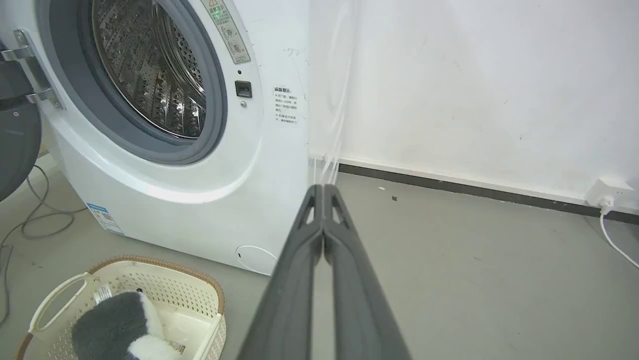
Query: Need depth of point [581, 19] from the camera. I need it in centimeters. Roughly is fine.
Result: 56 centimeters
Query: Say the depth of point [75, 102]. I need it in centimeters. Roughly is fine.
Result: 44 centimeters
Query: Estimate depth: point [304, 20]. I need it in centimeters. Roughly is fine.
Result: 26 centimeters
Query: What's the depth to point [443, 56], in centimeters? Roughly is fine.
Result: 68 centimeters
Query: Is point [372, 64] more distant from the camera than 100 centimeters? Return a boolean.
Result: False
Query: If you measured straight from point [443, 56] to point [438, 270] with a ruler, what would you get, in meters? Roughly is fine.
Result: 0.60 meters
